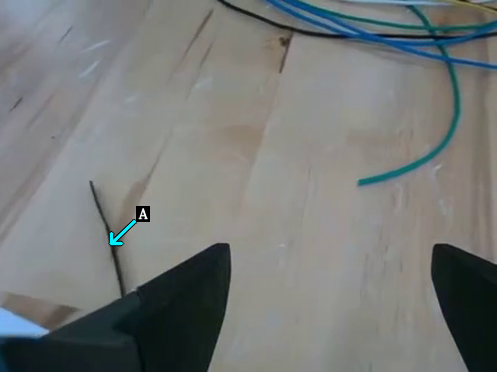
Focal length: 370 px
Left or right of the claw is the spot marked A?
left
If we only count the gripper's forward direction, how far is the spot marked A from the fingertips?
41 mm
